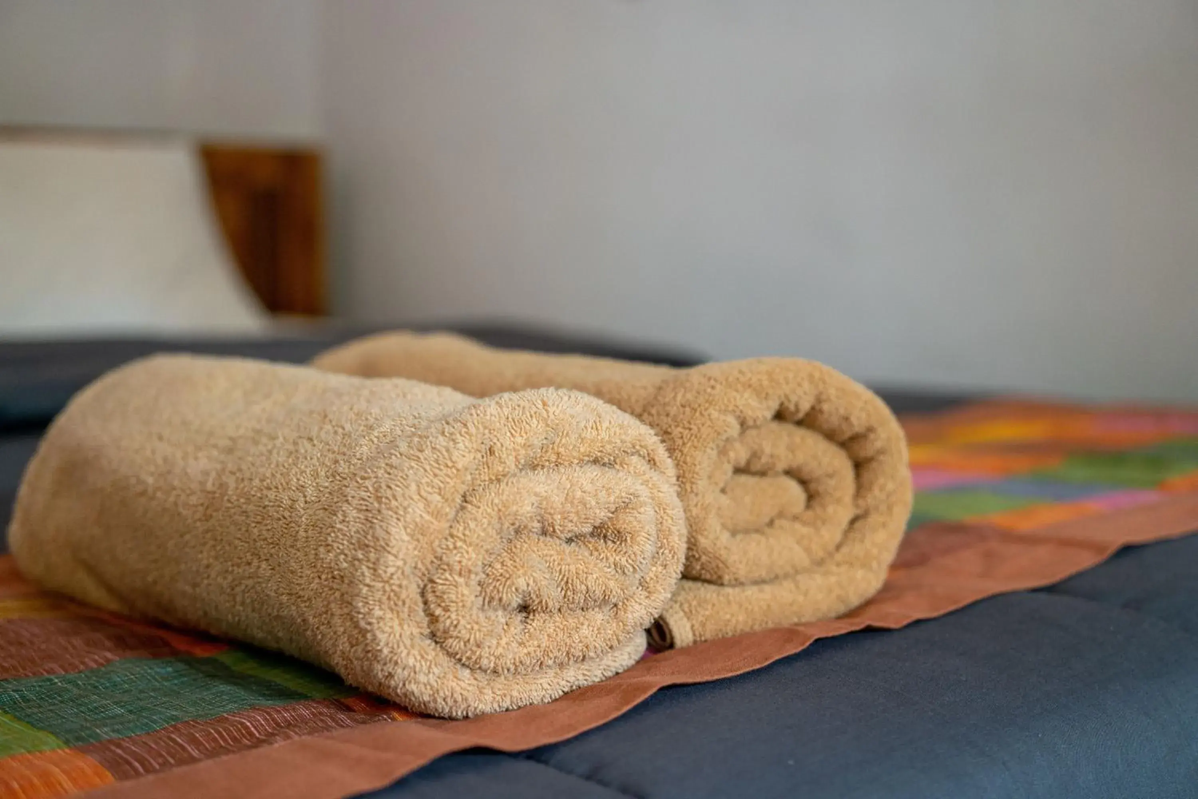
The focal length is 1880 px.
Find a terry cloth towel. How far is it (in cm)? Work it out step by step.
Pixel: (364, 523)
Edge pixels: (24, 480), (681, 567)
Apparent size = sqrt((681 - 24)^2 + (567 - 480)^2) = 663 px
True size ≈ 31.0 cm
Depth = focal length * true size / apparent size = 1880 * 31.0 / 663 = 87.9 cm
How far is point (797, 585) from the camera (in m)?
0.967
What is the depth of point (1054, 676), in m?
0.909
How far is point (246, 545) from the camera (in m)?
0.898
